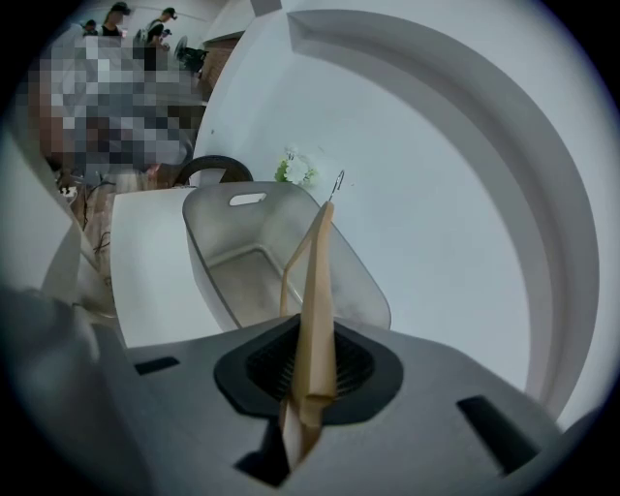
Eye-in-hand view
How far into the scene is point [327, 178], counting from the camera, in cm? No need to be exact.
~48 centimetres
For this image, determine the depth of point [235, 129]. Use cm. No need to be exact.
~68 centimetres
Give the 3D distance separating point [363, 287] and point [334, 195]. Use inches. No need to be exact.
~13 inches
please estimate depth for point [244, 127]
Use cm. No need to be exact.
~70 centimetres
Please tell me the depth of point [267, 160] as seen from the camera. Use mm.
~646 millimetres
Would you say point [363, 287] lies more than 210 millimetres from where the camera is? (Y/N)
Y
